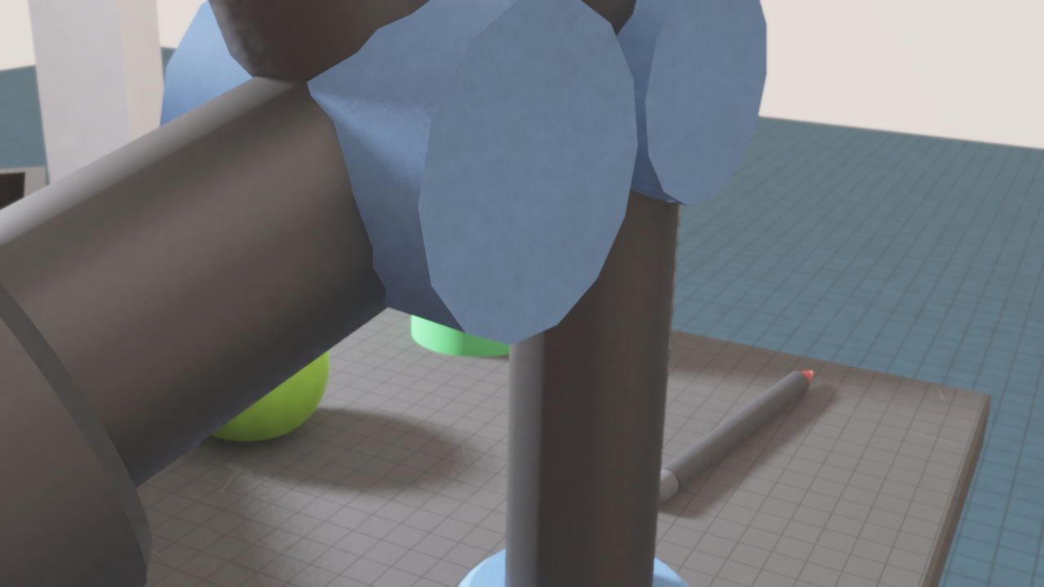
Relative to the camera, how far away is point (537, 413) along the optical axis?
28.0 cm

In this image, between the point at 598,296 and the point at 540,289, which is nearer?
the point at 540,289

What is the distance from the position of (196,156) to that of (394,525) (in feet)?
0.919

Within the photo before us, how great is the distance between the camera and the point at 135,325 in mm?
139

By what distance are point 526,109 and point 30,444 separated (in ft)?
0.263

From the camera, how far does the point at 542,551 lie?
29.2 cm

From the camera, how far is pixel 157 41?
2.871 metres

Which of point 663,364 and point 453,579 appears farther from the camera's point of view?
point 453,579

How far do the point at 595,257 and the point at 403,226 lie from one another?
0.044 m

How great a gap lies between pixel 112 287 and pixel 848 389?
1.458 feet

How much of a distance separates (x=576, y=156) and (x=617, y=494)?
0.423 feet

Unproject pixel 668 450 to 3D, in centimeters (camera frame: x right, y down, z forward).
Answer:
(6.0, 6.5, 47.2)

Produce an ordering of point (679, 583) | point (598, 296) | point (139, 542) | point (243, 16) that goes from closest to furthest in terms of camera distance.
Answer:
point (139, 542)
point (243, 16)
point (598, 296)
point (679, 583)

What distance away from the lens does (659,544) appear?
406 mm

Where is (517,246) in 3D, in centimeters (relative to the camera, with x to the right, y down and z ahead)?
(-0.1, -0.7, 17.0)

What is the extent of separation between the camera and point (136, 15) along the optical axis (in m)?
2.795

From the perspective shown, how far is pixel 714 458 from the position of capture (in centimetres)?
45.4

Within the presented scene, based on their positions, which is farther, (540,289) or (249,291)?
(540,289)

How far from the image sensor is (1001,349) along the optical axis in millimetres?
2511

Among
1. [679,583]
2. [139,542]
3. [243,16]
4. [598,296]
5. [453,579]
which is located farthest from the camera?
[453,579]

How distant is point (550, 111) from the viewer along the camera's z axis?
169 mm

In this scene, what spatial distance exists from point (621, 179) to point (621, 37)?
5.6 centimetres

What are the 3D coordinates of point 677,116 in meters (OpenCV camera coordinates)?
(0.033, -0.037, 0.242)
